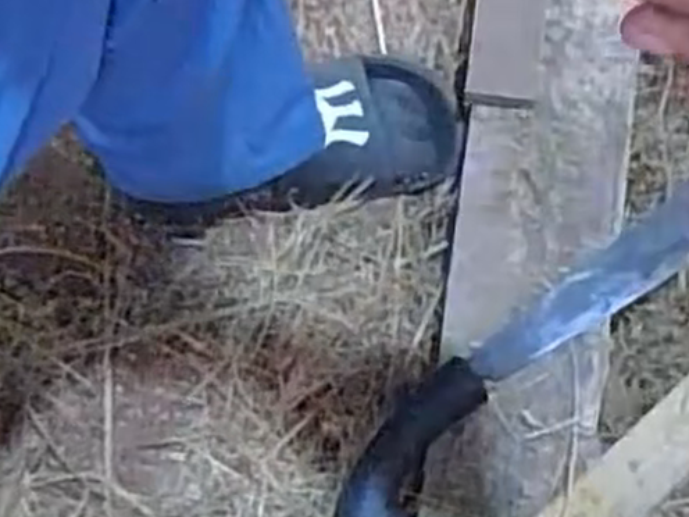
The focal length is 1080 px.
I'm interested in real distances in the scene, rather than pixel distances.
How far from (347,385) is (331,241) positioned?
0.113 meters

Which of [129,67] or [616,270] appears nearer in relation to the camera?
[129,67]

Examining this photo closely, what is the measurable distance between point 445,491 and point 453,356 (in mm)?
93

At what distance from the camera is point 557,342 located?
751 millimetres

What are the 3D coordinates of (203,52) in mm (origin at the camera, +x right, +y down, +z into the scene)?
(-84, -123, 650)

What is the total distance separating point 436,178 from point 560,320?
0.154 meters

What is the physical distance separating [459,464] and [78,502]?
0.299m

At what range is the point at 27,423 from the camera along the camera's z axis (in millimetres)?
846

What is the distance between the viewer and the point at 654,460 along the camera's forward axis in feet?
2.378

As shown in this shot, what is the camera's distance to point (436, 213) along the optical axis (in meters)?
0.829

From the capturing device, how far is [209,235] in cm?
84.6

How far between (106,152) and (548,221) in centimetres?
30.7

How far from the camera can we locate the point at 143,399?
0.842 metres

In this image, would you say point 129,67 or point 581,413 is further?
point 581,413

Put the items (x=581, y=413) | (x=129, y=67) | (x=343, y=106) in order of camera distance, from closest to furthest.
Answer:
(x=129, y=67)
(x=581, y=413)
(x=343, y=106)

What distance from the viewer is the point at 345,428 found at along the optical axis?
0.806 metres

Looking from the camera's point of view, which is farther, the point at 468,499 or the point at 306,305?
the point at 306,305

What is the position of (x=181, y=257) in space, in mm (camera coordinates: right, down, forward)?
(-127, 0, 843)

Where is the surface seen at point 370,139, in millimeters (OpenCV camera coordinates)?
(19, -88, 808)

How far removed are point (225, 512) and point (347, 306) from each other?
18.0cm

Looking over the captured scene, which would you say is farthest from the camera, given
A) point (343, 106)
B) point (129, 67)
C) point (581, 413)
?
point (343, 106)

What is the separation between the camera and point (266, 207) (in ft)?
2.775

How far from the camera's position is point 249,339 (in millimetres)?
833
